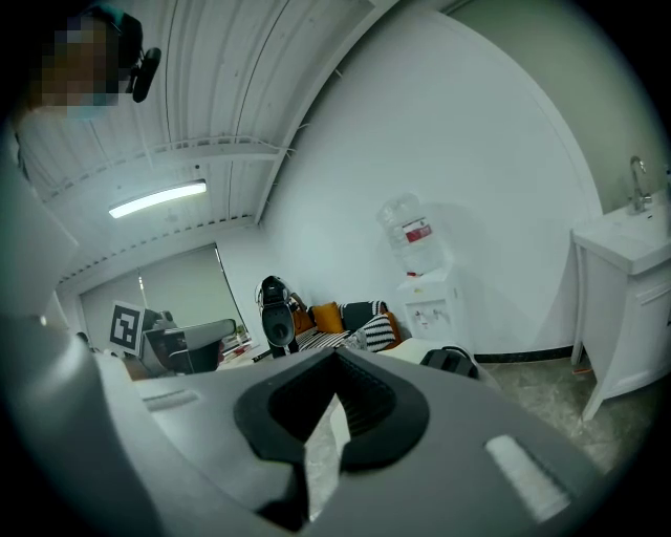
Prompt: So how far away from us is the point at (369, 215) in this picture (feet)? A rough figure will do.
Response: Looks like 4 feet.

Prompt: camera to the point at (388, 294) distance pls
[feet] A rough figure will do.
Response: Looks like 4 feet.

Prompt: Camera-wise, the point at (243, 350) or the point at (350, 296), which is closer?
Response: The closer one is the point at (350, 296).

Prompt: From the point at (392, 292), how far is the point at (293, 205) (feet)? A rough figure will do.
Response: About 6 feet, straight-line.

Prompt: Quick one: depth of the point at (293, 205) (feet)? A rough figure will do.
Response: It's 7 feet away.

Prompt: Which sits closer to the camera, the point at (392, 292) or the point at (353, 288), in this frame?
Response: The point at (392, 292), it seems.

